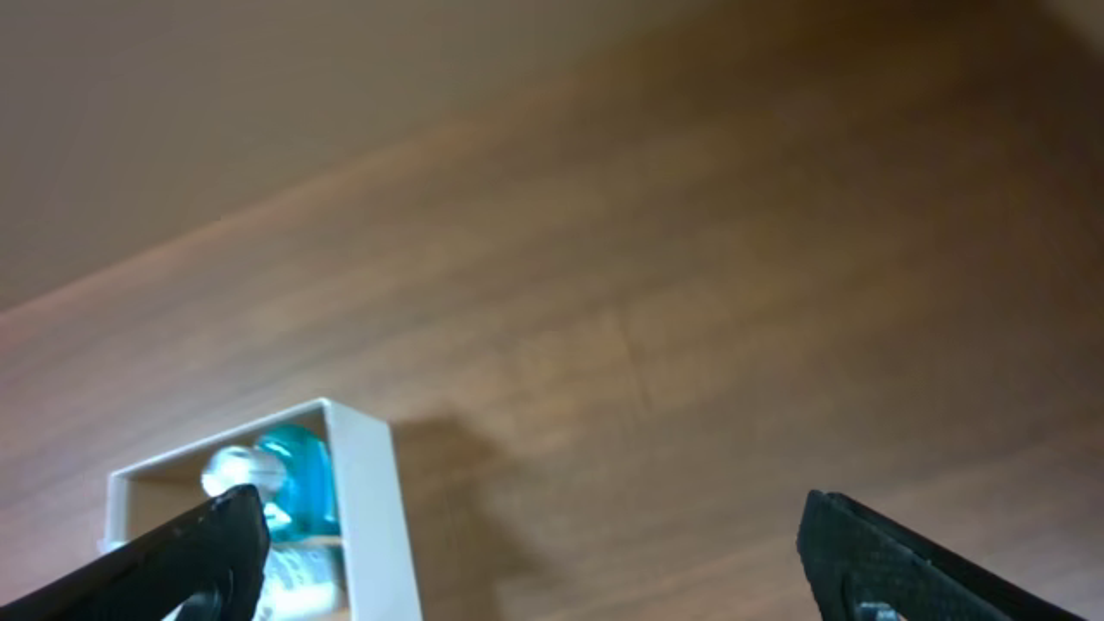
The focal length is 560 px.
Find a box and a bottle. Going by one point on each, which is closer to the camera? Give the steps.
Box: at (156, 490), depth ≈ 44.9 cm
Bottle: at (285, 466), depth ≈ 35.8 cm
Comparison: 35.8 < 44.9
Answer: bottle
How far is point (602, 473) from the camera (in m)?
0.45
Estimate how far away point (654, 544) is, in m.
0.42
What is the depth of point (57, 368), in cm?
60.9
